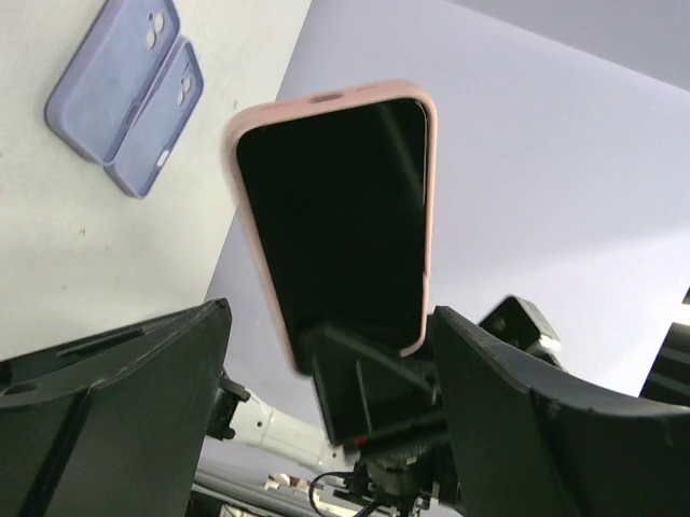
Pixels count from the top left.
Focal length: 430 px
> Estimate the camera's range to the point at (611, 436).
4.9 centimetres.
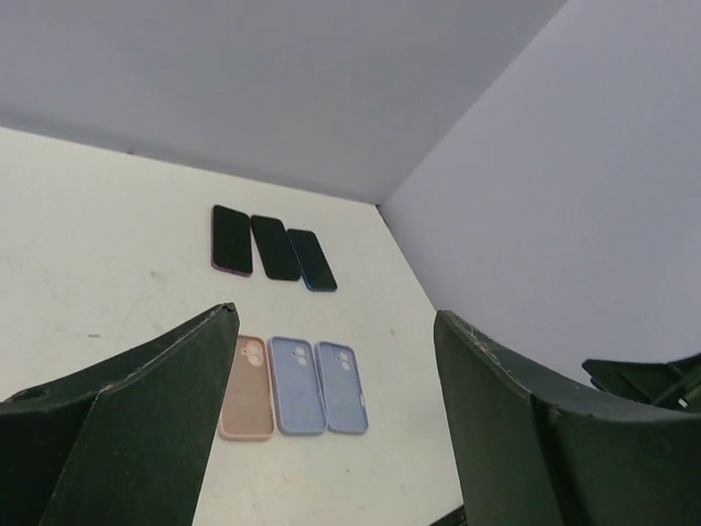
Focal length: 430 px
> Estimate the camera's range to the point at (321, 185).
103.8 centimetres.
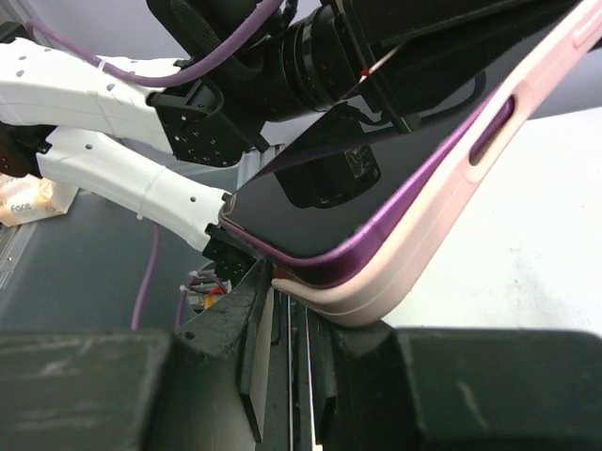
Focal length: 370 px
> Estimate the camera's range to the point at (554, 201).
51.6 centimetres.
